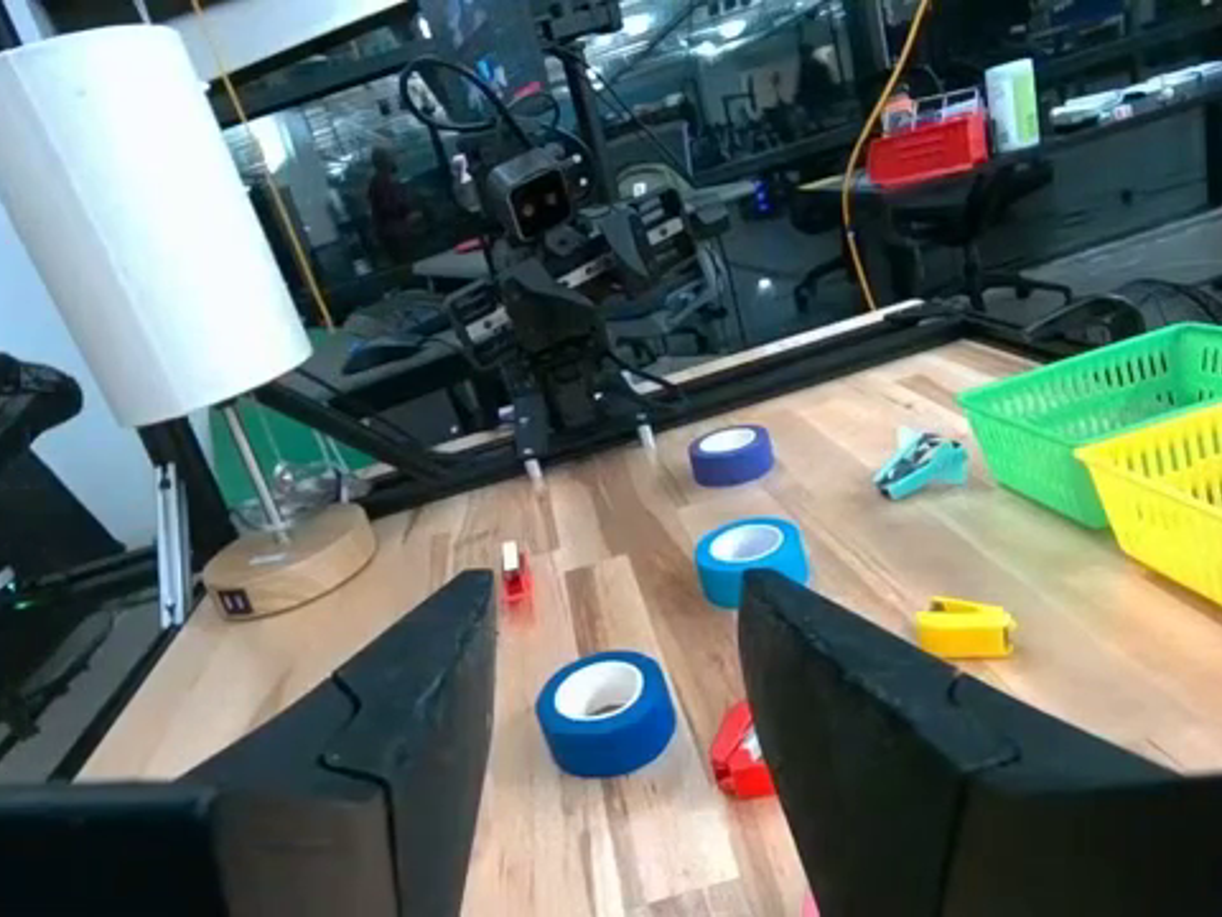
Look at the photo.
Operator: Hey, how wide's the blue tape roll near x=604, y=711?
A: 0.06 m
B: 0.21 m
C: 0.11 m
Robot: A: 0.06 m
